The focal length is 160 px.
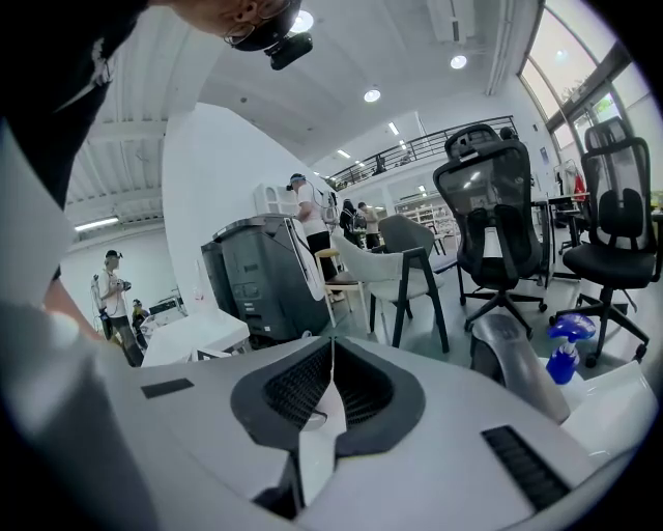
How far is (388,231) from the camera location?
1.033 m

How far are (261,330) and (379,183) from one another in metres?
5.918

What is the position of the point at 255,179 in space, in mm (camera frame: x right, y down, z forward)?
(-1400, -1462, 2477)

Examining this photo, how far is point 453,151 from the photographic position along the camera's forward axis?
0.596 meters

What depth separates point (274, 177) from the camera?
282.1 cm

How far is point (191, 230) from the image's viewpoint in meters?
0.998

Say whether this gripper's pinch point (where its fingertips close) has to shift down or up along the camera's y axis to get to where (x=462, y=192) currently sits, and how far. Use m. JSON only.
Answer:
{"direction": "up", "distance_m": 0.420}

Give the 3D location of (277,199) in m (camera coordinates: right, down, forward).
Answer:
(-0.966, -1.061, 2.525)

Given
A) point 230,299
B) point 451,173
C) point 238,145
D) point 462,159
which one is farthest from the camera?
point 238,145

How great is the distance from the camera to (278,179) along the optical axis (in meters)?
2.901

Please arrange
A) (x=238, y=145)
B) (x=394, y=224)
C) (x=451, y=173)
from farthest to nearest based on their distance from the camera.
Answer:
1. (x=238, y=145)
2. (x=394, y=224)
3. (x=451, y=173)

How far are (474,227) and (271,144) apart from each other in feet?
13.002

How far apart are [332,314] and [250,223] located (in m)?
0.966

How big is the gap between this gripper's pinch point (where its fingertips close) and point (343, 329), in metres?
1.258

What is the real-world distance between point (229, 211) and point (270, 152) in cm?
181.3

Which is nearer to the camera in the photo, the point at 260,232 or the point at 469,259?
the point at 469,259

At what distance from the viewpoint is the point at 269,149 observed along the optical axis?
9.398ft

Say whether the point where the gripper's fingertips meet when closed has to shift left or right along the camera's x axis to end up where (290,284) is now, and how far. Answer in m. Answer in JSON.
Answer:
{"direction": "left", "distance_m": 0.306}

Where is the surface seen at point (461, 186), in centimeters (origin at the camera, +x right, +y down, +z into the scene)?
(67.8, -39.5, 64.3)

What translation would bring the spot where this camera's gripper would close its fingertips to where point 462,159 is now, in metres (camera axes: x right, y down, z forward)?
(0.616, -0.532, 0.426)

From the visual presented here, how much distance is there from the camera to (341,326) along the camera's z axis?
1304 mm

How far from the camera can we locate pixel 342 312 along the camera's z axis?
158.1 centimetres

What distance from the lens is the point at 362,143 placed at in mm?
5439

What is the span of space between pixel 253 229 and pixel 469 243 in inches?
54.11

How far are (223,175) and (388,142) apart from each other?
19.962 ft

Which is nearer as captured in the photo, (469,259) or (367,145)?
(469,259)

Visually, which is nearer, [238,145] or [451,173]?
[451,173]
